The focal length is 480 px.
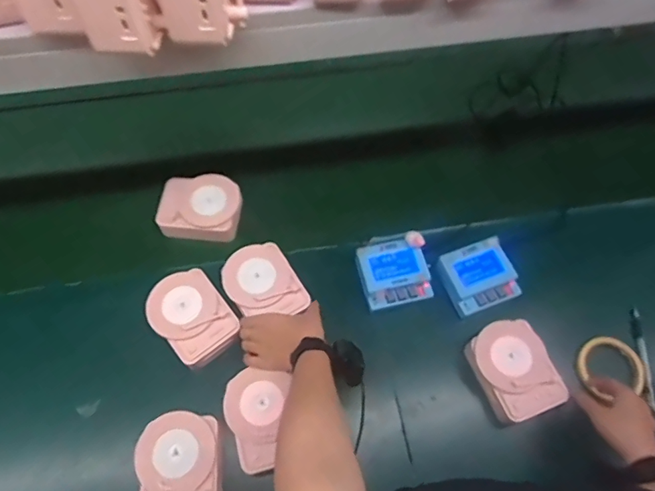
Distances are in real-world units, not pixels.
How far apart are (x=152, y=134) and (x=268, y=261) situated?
1.172ft

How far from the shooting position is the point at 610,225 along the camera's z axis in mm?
825

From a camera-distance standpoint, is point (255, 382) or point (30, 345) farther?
point (30, 345)

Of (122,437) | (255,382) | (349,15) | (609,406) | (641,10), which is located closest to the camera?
(349,15)

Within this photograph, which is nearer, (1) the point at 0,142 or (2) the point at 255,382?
(2) the point at 255,382

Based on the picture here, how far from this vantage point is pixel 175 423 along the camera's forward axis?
0.640 meters

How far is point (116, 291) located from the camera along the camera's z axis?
890mm

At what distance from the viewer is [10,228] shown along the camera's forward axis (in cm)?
81.6

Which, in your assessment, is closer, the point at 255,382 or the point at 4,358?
the point at 255,382

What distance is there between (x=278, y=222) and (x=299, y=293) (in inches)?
10.20

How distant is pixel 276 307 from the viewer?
71.7 cm

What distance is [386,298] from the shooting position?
74.2cm

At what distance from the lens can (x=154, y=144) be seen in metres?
0.898

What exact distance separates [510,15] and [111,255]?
0.757 meters

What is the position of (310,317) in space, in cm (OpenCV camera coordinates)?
(-2.4, 10.3, 69.1)

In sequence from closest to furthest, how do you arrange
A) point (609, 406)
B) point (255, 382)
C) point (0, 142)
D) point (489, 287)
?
point (609, 406) < point (255, 382) < point (489, 287) < point (0, 142)

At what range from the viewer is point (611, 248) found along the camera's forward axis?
81.3 centimetres

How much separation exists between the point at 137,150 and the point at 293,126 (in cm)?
29.5

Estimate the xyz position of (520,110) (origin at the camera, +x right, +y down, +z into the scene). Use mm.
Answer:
(329, -232, 825)

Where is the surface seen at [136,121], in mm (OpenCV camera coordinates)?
(-347, -225, 875)

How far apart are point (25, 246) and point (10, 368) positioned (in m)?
0.203

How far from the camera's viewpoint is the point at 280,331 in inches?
26.26

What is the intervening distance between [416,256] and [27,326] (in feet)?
2.158
